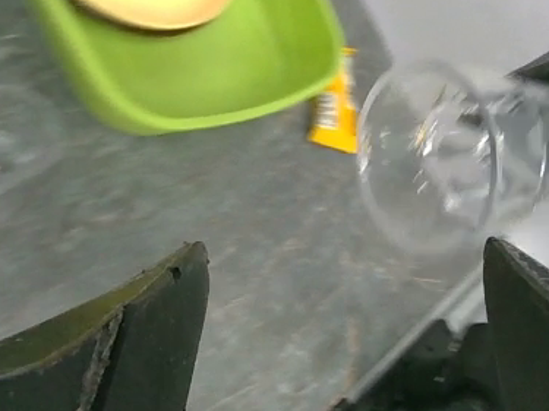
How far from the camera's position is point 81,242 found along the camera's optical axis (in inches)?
18.42

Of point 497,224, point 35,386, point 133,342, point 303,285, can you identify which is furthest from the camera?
point 303,285

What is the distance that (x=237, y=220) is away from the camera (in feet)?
1.817

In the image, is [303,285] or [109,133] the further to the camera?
[303,285]

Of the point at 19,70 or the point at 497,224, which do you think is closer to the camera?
the point at 497,224

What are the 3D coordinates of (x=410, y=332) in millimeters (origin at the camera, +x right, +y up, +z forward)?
(154, -144, 640)

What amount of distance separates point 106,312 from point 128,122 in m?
0.362

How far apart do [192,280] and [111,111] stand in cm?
32.8

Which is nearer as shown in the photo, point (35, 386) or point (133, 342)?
point (35, 386)

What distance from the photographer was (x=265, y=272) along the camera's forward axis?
1.818ft

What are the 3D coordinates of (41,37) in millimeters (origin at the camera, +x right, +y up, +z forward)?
(-190, 139, 496)

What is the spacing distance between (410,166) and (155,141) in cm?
39.0

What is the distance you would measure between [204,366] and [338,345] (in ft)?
0.485

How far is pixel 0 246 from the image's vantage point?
0.436m

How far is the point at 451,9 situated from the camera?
72.1 cm

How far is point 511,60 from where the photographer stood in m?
0.690

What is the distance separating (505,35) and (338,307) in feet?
1.315

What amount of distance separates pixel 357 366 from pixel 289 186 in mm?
197

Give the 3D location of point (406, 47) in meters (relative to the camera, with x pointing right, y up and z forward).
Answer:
(0.186, 0.223, 0.787)

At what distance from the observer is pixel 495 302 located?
0.132 meters

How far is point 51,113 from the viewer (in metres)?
0.482

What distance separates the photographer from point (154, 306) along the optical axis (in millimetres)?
114

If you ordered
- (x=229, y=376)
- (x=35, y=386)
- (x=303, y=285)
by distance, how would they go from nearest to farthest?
(x=35, y=386) < (x=229, y=376) < (x=303, y=285)
